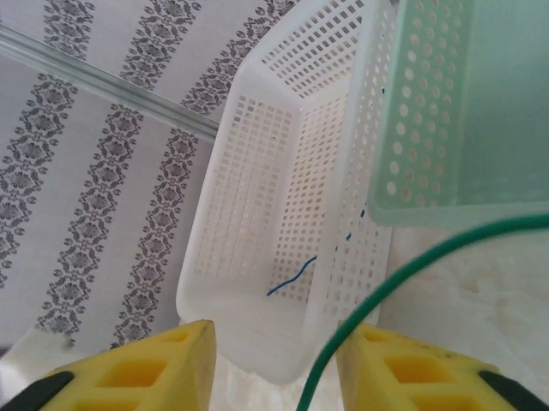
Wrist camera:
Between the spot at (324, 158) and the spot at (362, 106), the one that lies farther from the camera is the spot at (324, 158).
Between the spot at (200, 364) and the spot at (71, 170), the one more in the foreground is the spot at (200, 364).
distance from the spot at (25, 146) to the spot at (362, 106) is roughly 65.8 cm
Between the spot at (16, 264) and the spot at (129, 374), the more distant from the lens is the spot at (16, 264).
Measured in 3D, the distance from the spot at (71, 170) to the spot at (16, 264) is 19.5 cm.
